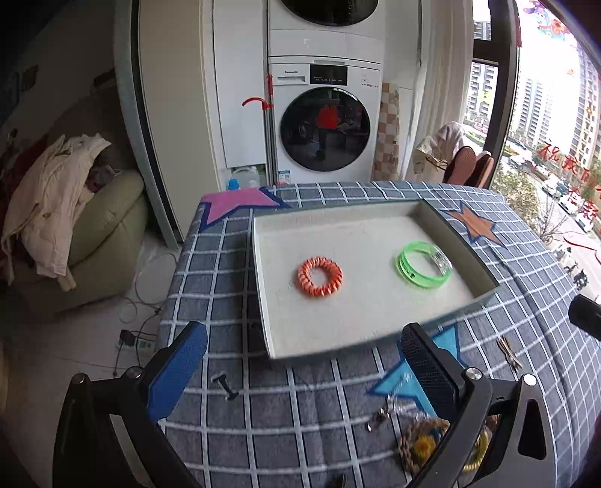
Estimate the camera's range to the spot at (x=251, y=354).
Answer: 21.1 cm
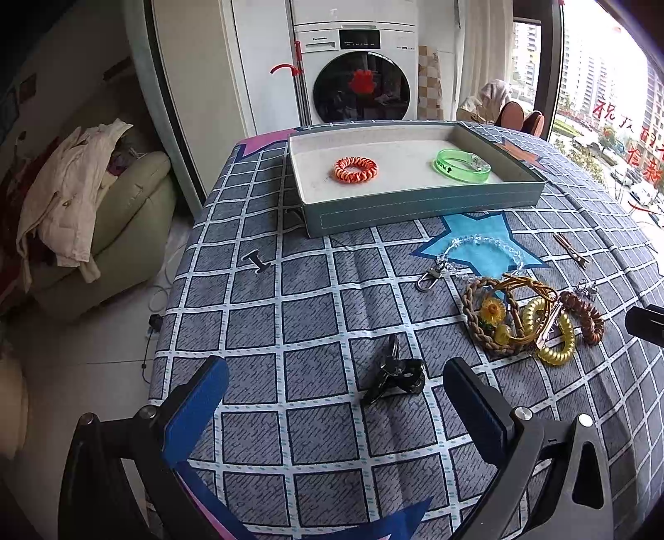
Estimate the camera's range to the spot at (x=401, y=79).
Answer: 95.2 cm
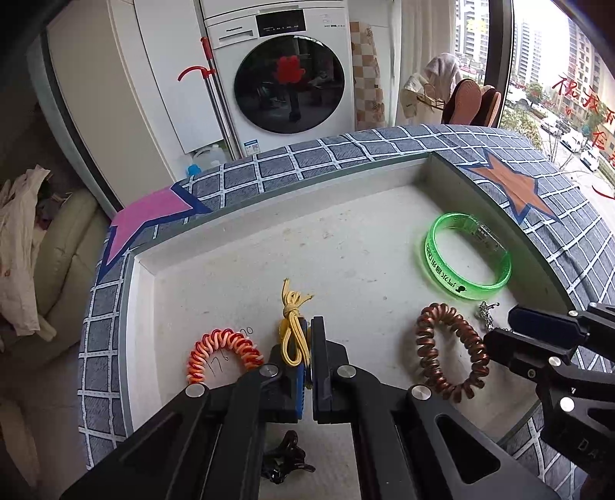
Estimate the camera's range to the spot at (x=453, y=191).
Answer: 18.1 cm
